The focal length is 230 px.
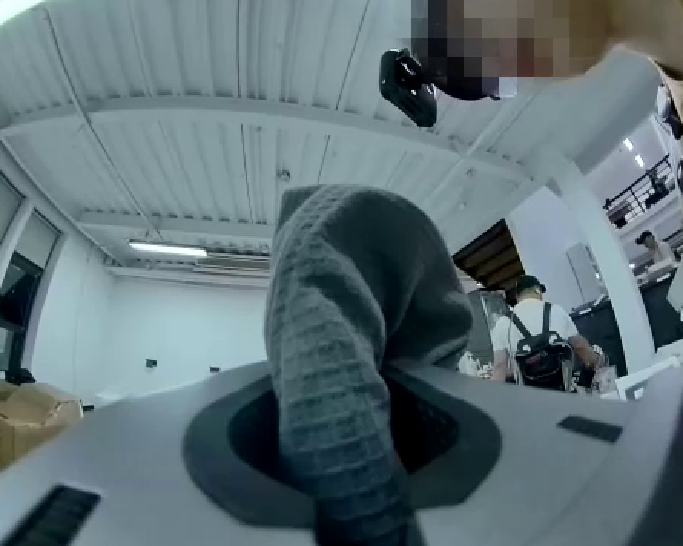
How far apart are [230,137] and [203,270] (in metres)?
2.548

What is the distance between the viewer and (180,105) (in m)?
1.128

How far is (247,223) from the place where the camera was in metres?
2.780

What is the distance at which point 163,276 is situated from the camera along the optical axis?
332.0cm

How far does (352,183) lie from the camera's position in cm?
225.0

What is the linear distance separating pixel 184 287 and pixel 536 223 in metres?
5.627

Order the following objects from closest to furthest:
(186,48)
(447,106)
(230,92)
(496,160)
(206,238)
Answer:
(186,48) < (230,92) < (447,106) < (496,160) < (206,238)

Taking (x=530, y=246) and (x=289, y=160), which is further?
(x=530, y=246)

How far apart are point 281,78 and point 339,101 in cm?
44.9

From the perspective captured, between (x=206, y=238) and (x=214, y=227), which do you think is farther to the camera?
(x=206, y=238)

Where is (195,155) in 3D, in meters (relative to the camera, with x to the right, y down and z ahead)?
(-1.337, -1.045, 1.718)

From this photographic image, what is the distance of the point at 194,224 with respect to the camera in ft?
8.465

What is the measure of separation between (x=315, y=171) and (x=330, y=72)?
0.951 meters

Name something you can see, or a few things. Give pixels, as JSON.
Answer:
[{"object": "cloth", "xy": [344, 359]}]

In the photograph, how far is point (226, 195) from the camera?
7.460 feet

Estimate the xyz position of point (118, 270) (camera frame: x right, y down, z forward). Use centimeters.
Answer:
(-382.9, 7.8, 306.1)

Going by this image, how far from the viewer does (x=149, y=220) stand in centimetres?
230.1

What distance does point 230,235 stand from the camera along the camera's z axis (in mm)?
2680
